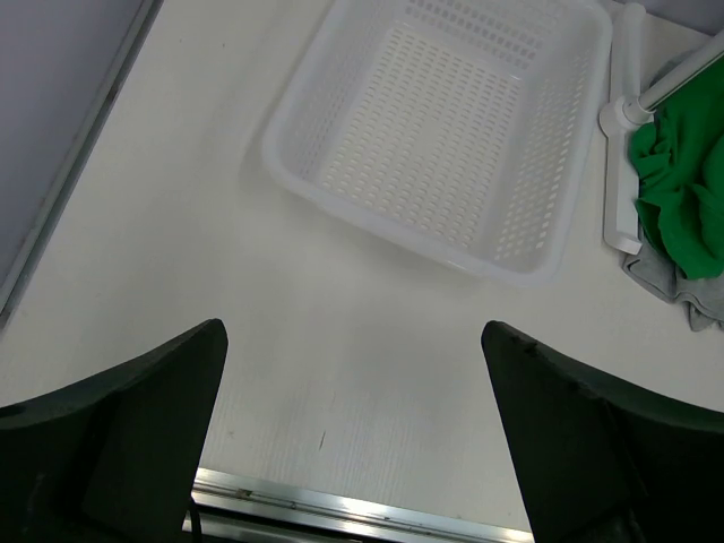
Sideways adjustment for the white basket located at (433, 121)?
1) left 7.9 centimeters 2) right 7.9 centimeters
2
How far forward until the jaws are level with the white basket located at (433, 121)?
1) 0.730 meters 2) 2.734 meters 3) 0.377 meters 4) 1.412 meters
3
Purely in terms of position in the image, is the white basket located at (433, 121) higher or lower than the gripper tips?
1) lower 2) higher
2
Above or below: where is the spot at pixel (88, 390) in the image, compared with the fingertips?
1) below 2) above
1
